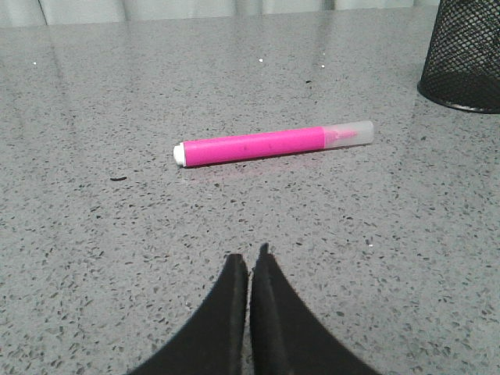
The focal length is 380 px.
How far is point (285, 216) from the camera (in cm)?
20.4
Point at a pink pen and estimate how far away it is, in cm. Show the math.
Position in the image: (261, 144)
Edges: (174, 155), (373, 132)
Size in pixels = sqrt((373 - 174)^2 + (155 - 132)^2) = 200 px
Real size ≈ 13.3 cm
Distance from the camera = focal length * real size / size in pixels = 380 * 13.3 / 200 = 25.3 cm
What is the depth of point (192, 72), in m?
0.380
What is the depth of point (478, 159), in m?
0.246
